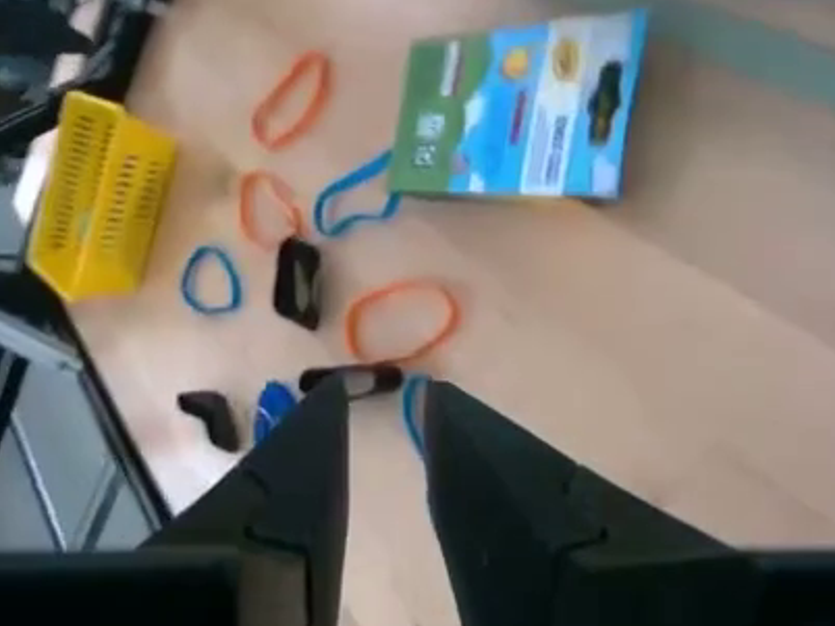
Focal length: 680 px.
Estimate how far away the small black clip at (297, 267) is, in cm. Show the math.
Physical size ≈ 4.9 cm
Opposite edges: (297, 238), (297, 321)
Size in the image = 321 - 238 = 83 px
Distance = focal length * physical size / size in the image = 680 * 4.9 / 83 = 40.1 cm
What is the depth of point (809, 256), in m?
0.223
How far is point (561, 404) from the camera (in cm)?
27.9
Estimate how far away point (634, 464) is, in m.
0.256
